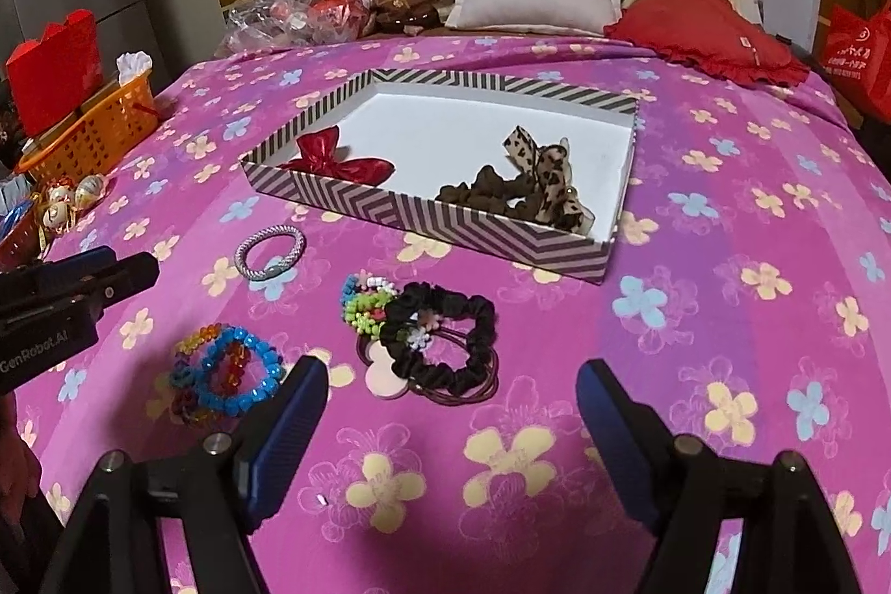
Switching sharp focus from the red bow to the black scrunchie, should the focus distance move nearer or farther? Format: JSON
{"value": "nearer"}
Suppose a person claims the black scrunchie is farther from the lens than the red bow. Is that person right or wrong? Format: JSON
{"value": "wrong"}
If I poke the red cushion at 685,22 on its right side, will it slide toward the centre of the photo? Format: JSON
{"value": "yes"}
